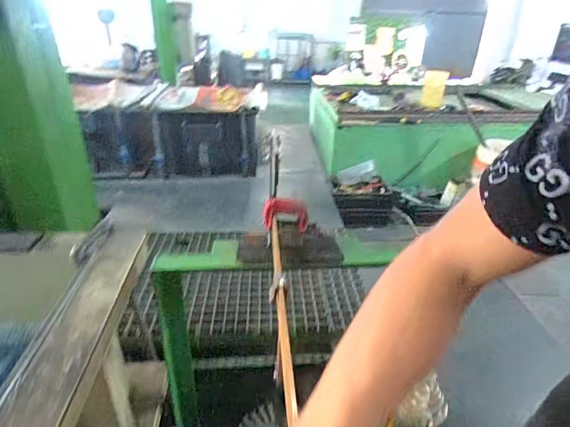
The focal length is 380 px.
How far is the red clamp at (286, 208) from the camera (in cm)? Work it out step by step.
Opposite edges: (262, 215), (308, 215)
Physical size ≈ 9.7 cm
Size in the image = 308 - 262 = 46 px
Depth = focal length · physical size / size in the image = 380 · 9.7 / 46 = 80.1 cm
